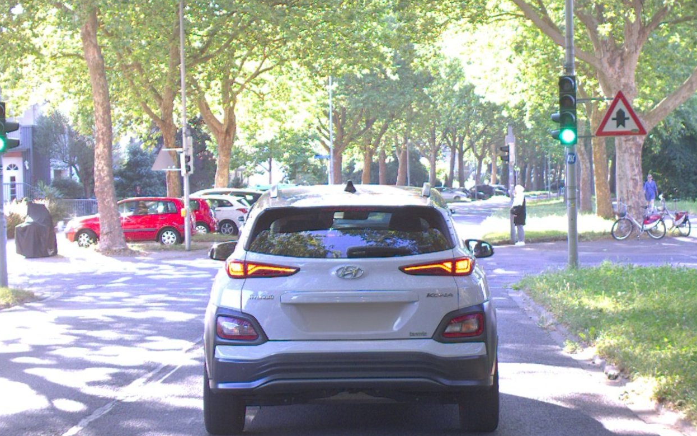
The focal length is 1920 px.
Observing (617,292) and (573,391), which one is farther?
(617,292)

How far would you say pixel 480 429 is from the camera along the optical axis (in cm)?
1135

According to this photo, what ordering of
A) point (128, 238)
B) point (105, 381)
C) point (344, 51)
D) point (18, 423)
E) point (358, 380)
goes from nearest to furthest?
point (358, 380), point (18, 423), point (105, 381), point (128, 238), point (344, 51)

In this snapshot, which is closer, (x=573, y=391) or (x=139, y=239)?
(x=573, y=391)

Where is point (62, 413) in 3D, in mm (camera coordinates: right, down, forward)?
(-2049, 1393, 13798)

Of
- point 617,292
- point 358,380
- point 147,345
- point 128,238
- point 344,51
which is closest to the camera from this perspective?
point 358,380

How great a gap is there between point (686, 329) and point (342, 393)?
782cm

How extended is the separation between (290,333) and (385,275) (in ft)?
2.10

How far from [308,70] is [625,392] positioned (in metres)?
56.3

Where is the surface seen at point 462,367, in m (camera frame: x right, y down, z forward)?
(0.66, 0.86, 11.06)

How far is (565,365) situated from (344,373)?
615 centimetres

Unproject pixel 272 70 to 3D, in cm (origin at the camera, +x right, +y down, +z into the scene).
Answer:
(-290, -555, 7270)

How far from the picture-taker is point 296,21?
67.9m

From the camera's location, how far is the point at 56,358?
18.6 metres

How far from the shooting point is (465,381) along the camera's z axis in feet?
36.4

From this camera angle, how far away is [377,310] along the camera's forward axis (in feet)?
36.0

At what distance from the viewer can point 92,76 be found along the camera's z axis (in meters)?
62.6

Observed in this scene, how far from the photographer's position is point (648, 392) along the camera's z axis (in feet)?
46.6

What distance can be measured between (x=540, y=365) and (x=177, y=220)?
41814 mm

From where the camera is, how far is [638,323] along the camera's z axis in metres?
19.4

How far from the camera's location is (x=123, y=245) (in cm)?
5348

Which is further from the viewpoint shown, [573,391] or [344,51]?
[344,51]

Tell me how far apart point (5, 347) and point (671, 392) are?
9.18 metres
